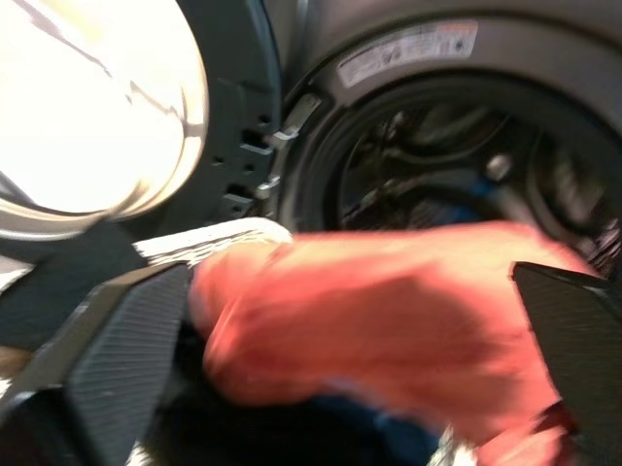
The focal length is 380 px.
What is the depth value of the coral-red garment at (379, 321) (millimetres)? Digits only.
141
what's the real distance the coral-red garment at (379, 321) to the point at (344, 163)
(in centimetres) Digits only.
29.2
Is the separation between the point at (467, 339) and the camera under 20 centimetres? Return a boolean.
True
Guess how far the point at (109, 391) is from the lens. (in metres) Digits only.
0.070
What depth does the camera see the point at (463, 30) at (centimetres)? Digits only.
28.6
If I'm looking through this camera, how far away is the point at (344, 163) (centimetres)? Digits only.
41.1
